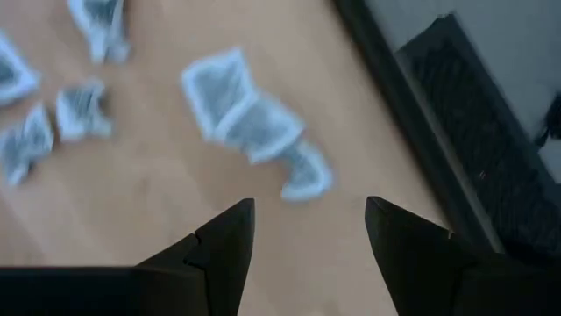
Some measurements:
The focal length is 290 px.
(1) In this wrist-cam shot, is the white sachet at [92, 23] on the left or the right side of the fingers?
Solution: left
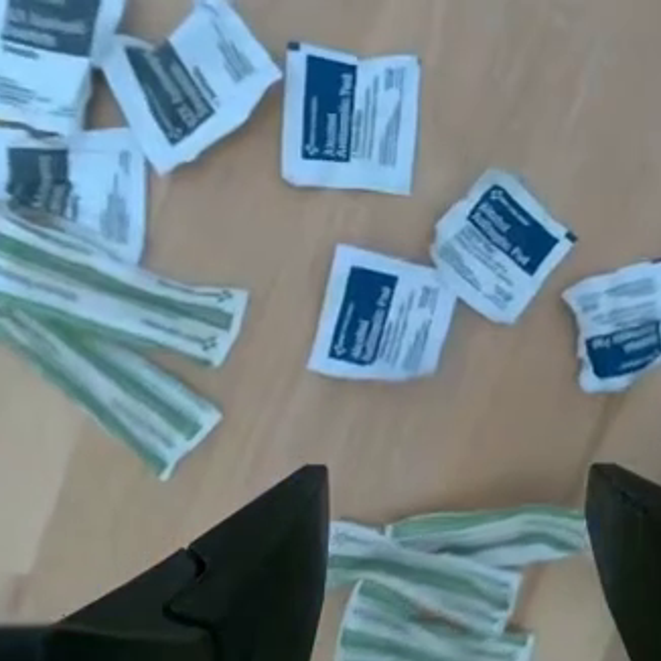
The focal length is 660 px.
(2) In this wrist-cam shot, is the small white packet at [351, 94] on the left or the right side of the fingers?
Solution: left
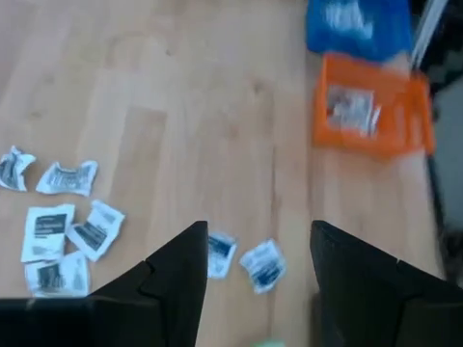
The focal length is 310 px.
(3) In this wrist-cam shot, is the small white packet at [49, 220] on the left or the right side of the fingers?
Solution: left
